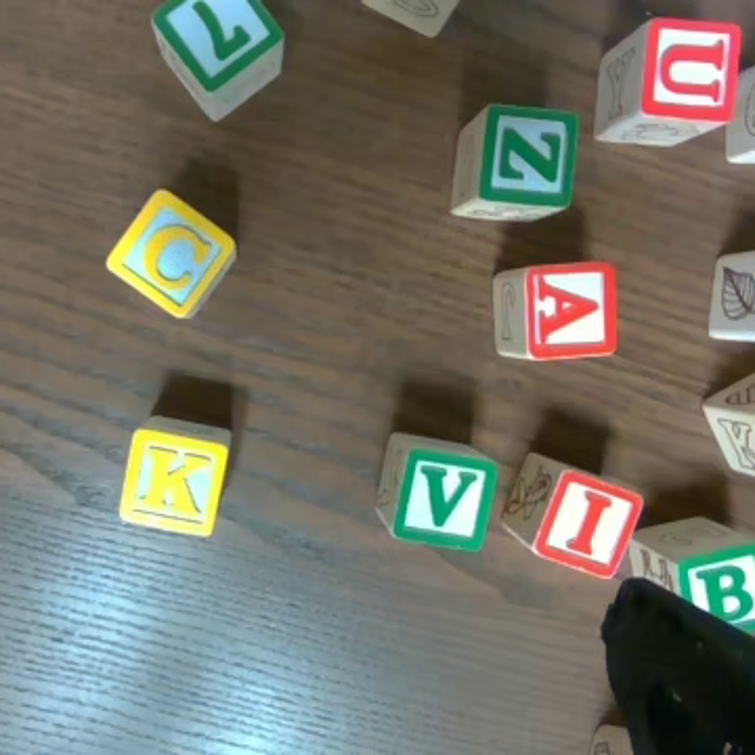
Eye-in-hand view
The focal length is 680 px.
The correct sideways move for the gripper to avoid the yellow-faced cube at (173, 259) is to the right.
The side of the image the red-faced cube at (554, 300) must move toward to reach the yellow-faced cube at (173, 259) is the left.
